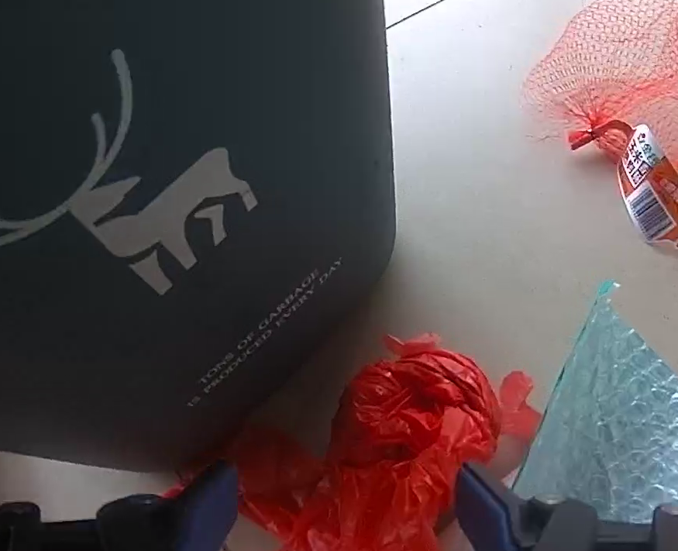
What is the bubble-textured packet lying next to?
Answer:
It is lying on the floor next to the crumpled red plastic bag.
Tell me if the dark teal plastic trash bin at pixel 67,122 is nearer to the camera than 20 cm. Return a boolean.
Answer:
true
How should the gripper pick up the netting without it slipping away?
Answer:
Pinch it firmly at the gathered, tied end, where the mesh is bunched together.
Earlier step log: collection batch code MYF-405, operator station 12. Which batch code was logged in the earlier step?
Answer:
MYF-405
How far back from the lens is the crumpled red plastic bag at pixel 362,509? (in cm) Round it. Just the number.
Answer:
21
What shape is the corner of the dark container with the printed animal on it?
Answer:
The corner is smoothly rounded.
